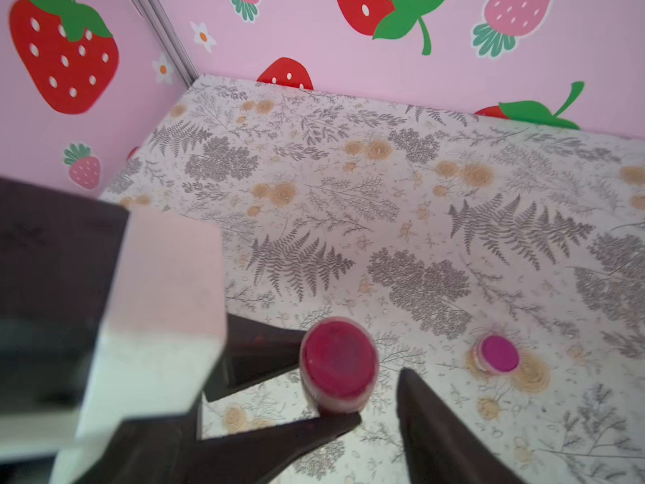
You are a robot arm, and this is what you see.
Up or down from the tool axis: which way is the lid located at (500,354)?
down
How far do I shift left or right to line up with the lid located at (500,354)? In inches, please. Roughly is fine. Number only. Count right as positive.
8
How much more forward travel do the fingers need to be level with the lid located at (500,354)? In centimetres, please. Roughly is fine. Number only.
14
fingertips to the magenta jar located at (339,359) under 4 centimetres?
yes
